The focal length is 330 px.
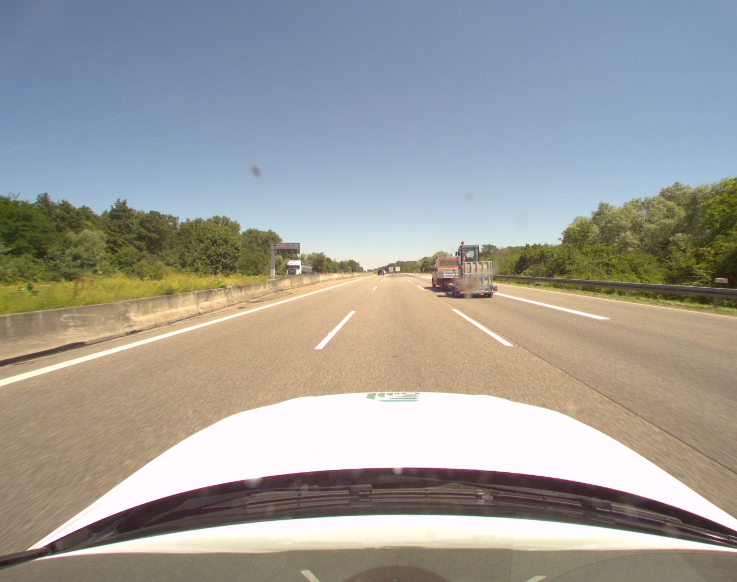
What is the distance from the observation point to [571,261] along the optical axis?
26262 millimetres

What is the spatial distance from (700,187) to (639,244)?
8845 millimetres

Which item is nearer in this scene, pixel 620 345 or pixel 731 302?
pixel 620 345

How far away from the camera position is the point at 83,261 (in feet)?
125

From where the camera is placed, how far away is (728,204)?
49.0ft

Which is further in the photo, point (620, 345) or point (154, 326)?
point (154, 326)

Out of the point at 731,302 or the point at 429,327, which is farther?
the point at 731,302

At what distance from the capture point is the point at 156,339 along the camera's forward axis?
7.67m

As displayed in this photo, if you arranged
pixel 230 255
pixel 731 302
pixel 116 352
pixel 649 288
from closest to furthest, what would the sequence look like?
pixel 116 352 → pixel 731 302 → pixel 649 288 → pixel 230 255

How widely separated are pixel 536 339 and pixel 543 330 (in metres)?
1.21

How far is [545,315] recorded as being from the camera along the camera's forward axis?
33.0 ft

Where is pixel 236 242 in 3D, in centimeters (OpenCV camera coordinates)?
(-2523, -935, 6511)

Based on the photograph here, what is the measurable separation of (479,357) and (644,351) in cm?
297

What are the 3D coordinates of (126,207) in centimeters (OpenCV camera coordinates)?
(-5700, -1976, 8112)

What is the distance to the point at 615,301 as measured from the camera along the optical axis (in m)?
13.2

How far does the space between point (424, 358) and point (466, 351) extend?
0.99 metres

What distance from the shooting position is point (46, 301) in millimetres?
7421

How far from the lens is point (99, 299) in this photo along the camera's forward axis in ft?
27.8

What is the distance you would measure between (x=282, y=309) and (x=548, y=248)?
104 feet

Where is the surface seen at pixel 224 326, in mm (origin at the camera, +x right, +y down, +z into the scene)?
(-3861, 928, 9360)

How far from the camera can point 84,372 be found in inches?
214

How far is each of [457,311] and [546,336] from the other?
4.45 metres

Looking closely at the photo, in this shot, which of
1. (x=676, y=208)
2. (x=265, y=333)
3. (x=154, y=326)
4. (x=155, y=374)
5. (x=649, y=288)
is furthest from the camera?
(x=676, y=208)
